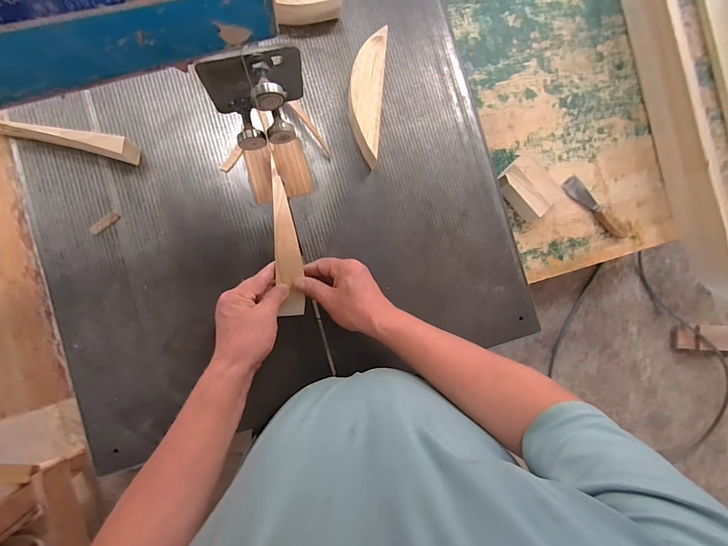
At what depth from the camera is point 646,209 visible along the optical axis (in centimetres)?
75.4

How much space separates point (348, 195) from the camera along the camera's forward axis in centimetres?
53.0

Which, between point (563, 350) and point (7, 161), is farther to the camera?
point (563, 350)

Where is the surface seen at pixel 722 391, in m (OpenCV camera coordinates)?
(1.888, 0.621, 1.855)

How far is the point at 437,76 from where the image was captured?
0.573 m

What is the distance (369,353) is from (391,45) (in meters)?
0.487

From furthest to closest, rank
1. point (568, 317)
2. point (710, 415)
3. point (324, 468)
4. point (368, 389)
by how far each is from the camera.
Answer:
point (710, 415) > point (568, 317) > point (368, 389) > point (324, 468)

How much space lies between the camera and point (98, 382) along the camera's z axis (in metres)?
0.461

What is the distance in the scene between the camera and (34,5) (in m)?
0.116

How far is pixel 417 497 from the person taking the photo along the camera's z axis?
0.221 m

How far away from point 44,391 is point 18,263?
169 mm

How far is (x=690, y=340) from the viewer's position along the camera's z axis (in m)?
1.721

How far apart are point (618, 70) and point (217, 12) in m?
0.944

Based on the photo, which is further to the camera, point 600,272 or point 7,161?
point 600,272

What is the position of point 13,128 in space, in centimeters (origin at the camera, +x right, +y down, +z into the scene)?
(-44.5, -18.3, 44.7)

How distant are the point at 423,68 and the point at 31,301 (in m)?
0.654

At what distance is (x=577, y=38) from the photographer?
29.84 inches

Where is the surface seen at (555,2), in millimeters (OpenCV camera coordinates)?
(409, -579, 754)

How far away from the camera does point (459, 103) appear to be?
57.3cm

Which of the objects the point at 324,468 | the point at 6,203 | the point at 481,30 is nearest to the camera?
the point at 324,468

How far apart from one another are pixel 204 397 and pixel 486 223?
1.515ft

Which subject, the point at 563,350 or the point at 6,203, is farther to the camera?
the point at 563,350

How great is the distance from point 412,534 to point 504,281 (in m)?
0.435
